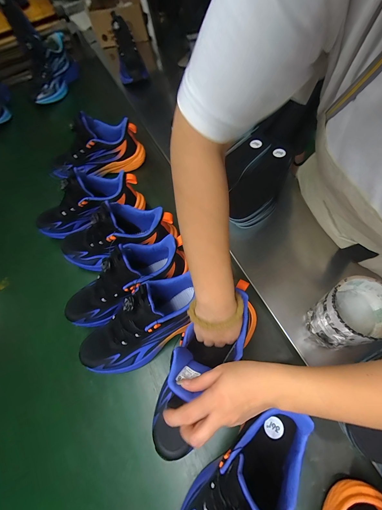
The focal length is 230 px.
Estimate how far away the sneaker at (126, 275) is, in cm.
42.2
